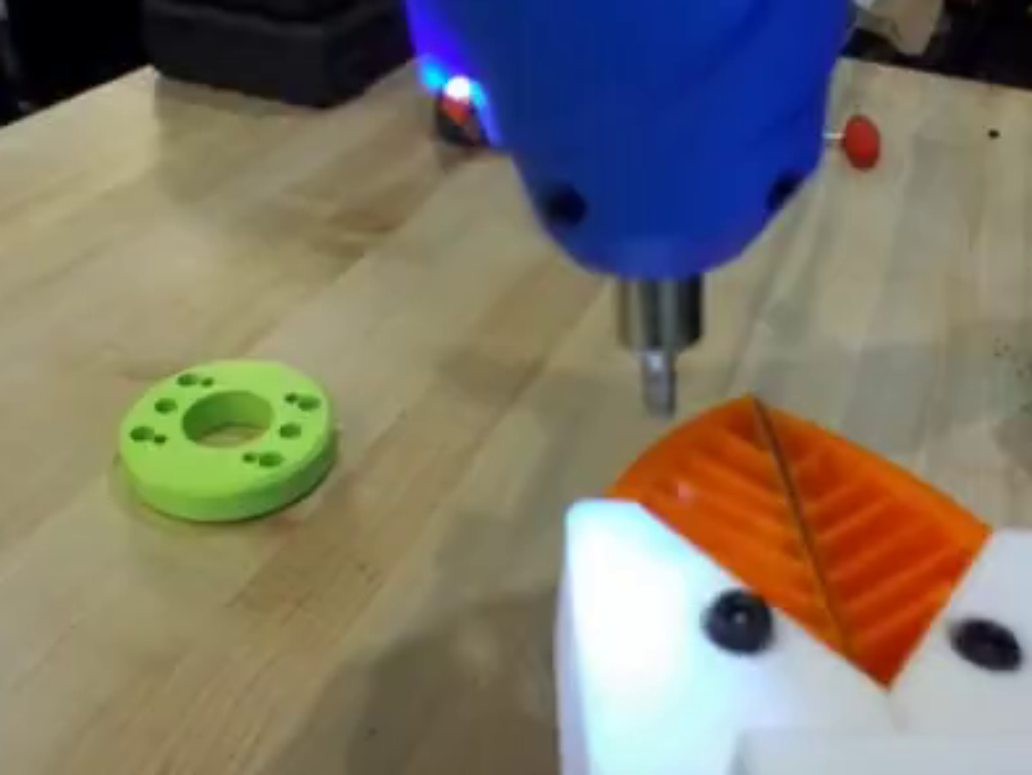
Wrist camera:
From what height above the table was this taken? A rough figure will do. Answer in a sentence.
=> The camera is 283 mm above the table.
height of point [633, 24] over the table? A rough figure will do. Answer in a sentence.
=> Measured up from the table, point [633, 24] is at 255 mm.
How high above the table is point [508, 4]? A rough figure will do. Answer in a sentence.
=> Measured up from the table, point [508, 4] is at 255 mm.
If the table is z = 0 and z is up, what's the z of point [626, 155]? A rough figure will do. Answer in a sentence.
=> Relative to the table, the height of point [626, 155] is 242 mm.
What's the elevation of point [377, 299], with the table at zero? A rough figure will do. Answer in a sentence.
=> Measured up from the table, point [377, 299] is at 0 mm.
